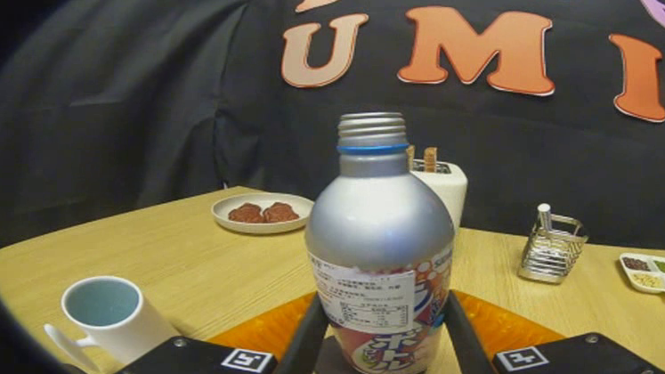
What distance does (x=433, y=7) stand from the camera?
2.004 ft

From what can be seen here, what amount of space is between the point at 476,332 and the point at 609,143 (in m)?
0.736

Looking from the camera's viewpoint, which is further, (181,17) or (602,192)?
(181,17)

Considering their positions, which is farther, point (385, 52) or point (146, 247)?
point (385, 52)

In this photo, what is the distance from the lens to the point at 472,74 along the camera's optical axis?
2.009ft

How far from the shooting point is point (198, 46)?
0.780 metres

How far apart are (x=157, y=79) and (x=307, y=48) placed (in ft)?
1.590

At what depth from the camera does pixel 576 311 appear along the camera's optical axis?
25.5cm

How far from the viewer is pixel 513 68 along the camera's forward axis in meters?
0.553

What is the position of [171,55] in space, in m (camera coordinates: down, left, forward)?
(-0.467, 0.525, 0.722)

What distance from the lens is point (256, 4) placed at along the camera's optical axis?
841 mm

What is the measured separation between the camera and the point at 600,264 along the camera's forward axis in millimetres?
344

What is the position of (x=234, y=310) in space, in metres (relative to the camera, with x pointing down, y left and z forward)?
(0.162, 0.120, 0.300)

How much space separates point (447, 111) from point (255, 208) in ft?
1.733

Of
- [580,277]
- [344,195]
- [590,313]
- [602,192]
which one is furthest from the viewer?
[602,192]

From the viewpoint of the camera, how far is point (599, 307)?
0.243 m

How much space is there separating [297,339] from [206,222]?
0.548 m
